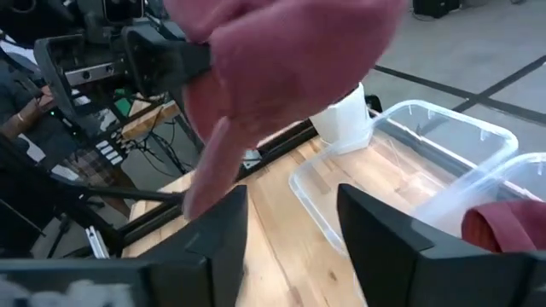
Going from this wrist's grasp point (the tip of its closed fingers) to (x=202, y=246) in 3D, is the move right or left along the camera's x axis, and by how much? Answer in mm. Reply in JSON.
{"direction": "left", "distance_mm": 26}

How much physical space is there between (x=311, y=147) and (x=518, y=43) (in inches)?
92.77

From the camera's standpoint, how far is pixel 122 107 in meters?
1.842

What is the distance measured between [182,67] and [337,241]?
0.245m

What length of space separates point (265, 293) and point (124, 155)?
1636mm

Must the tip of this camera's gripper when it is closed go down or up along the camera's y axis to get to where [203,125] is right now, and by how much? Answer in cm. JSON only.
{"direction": "up", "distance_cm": 4.4}

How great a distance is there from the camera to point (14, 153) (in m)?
0.563

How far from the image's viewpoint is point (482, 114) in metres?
1.694

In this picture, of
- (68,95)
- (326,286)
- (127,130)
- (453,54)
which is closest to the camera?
(68,95)

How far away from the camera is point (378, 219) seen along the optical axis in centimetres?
7.7

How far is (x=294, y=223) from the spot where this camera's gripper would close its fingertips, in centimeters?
47.0

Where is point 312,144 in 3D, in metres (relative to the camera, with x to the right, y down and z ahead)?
(0.109, -0.023, 0.738)

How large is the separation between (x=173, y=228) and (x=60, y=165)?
163.7cm

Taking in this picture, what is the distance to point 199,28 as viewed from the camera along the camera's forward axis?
19.9 cm

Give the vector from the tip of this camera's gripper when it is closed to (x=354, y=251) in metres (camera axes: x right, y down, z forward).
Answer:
(0.017, 0.015, -0.017)

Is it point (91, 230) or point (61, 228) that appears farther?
point (61, 228)

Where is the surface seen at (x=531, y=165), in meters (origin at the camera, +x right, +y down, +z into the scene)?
(0.276, 0.013, 0.291)

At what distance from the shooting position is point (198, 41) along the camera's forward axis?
8.66 inches

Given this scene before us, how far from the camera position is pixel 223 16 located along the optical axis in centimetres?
18.4

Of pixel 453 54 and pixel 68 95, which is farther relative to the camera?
pixel 453 54

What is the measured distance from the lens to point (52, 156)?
176.7 centimetres

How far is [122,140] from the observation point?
5.746 feet

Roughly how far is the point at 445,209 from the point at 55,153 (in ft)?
7.025

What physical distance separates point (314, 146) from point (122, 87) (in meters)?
0.548

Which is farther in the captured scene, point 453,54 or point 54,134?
point 453,54

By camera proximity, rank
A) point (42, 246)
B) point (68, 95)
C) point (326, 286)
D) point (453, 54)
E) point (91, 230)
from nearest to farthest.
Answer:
point (68, 95) < point (326, 286) < point (91, 230) < point (453, 54) < point (42, 246)

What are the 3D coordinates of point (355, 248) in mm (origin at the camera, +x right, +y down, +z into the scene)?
(28, 32, 92)
